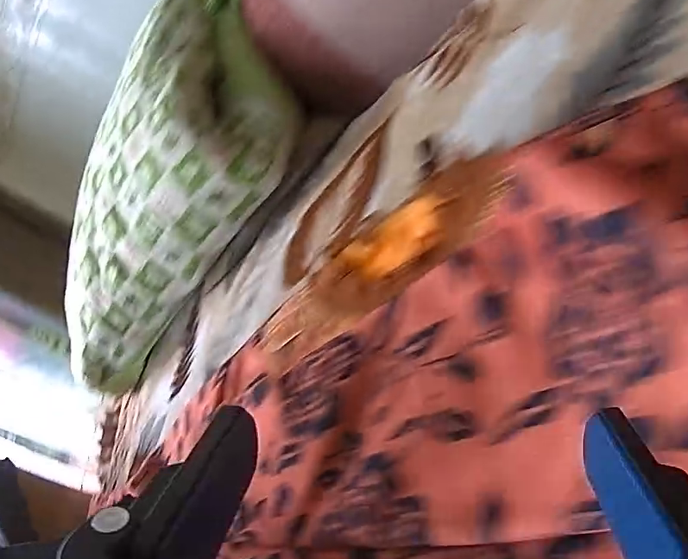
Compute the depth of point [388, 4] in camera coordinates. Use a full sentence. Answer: The distance from the camera to point [388, 4] is 46 centimetres.
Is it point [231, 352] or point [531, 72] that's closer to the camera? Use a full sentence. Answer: Between point [231, 352] and point [531, 72], the one more in the foreground is point [531, 72].
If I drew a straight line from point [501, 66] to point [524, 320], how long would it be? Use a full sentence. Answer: In the real scene, point [501, 66] and point [524, 320] are separated by 20 centimetres, point to point.
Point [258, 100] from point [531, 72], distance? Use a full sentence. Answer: The estimated distance from point [531, 72] to point [258, 100] is 32 centimetres.
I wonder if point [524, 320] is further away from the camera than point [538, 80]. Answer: nope
